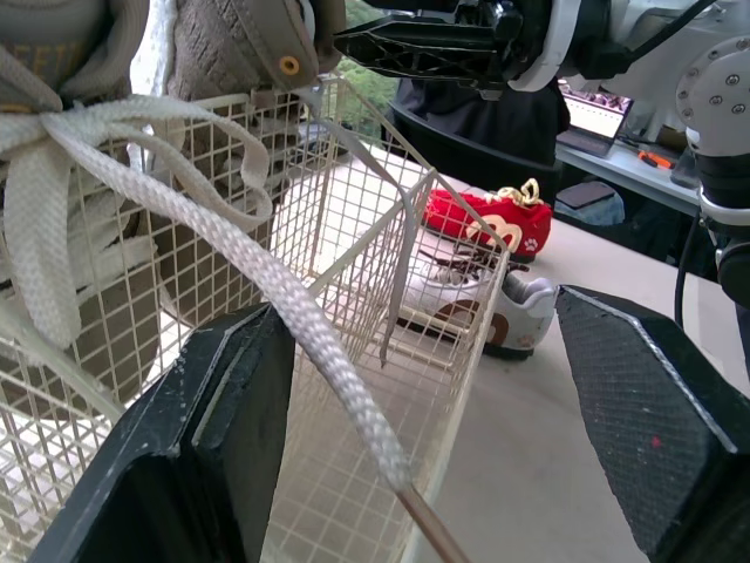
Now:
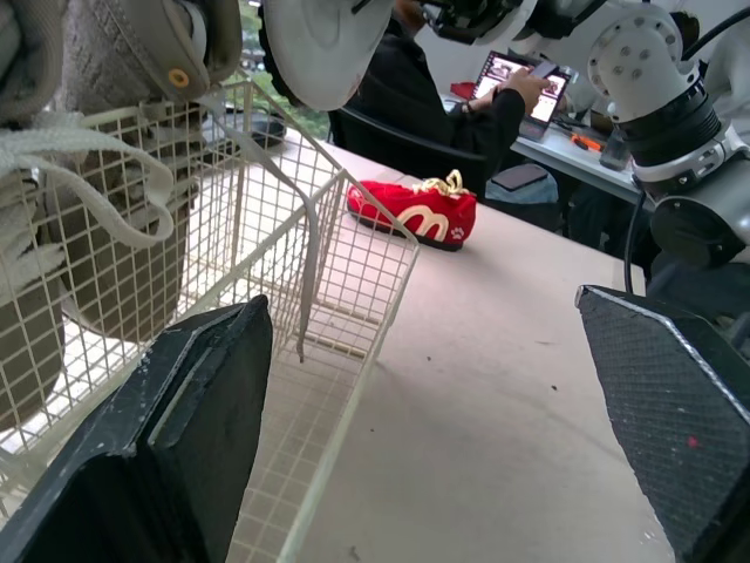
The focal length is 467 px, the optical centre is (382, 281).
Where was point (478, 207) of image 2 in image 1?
[552, 218]
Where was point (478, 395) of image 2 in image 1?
[565, 411]
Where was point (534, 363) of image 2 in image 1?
hidden
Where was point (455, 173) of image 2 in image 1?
[531, 182]
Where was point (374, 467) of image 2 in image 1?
[461, 480]
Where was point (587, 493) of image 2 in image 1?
hidden
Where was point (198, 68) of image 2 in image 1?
[310, 55]
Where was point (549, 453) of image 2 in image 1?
hidden
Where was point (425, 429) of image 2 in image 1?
[512, 444]
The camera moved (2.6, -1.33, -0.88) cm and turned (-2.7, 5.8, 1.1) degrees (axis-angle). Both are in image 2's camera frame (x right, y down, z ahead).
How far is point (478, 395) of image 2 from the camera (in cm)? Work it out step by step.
Match in image 1: (565, 411)
Lens distortion: small
With the camera's turn undone = (565, 411) rotated by (2.7, -5.8, -1.1) degrees = (513, 381)
Parallax in x = 513 − 478 = 35 px
Pixels from centre = 513 − 382 = 131 px
Depth = (focal length × move right − pixels from centre × move ahead) ÷ parallax = (467 × 2.6 − 131 × (-0.88)) ÷ 35 = (1214.2 − (-115.28)) ÷ 35 = 1329.48 ÷ 35 = 38.0 cm
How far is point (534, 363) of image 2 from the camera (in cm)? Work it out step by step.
Match in image 1: hidden, so can't triangulate
Depth ≈ 42.6 cm
